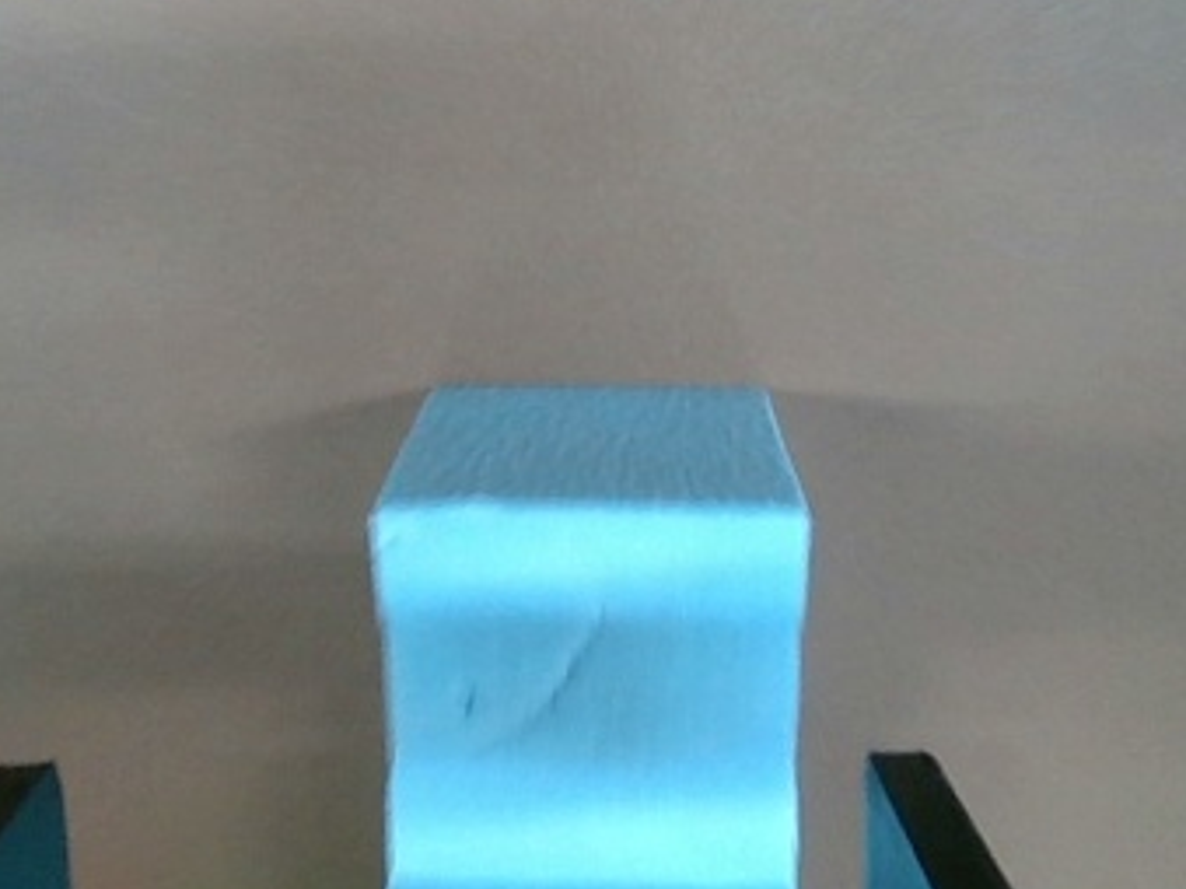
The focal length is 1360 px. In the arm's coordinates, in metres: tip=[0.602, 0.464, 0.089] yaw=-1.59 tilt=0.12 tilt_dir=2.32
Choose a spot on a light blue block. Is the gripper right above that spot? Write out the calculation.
Light blue block: at (593, 757)
Going straight down, the gripper lands at: (492, 686)
Offset right in the image ≈ 0.014 m
Offset up in the image ≈ -0.011 m
Image right, in the arm's axes = (cos(yaw), sin(yaw)) = (cos(-1.59), sin(-1.59)) = (-0.019, -1.000)
Image up, in the arm's axes = (-sin(yaw), cos(yaw)) = (1.000, -0.019)
Move = offset right × image right + offset up × image up = 0.014 × (-0.019, -1.000) + (-0.011) × (1.000, -0.019) = (-0.011, -0.014) m
New position = tip + move = (0.602, 0.464) + (-0.011, -0.014) = (0.591, 0.450) m
Length of the move = √((-0.011)² + (-0.014)²) = 0.018 m
Lined up (within 0.02 m)? 0.018 < 0.02, so yes
